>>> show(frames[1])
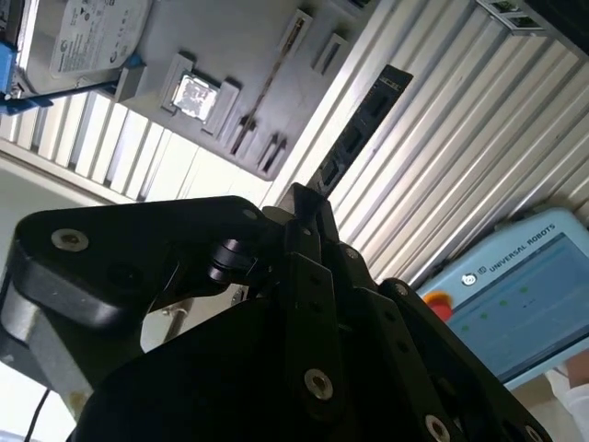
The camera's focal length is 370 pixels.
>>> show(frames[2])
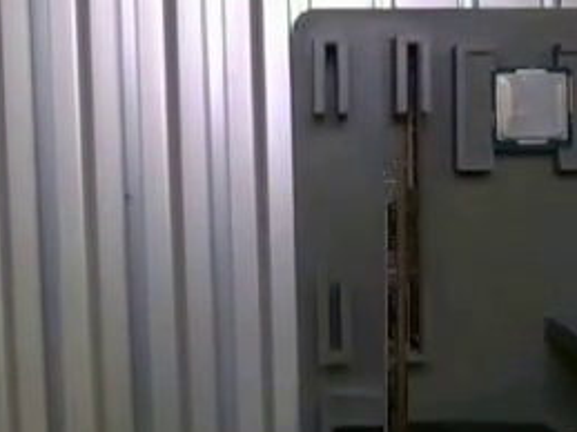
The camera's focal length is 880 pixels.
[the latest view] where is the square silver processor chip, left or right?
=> Right.
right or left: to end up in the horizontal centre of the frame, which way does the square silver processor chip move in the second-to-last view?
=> Right.
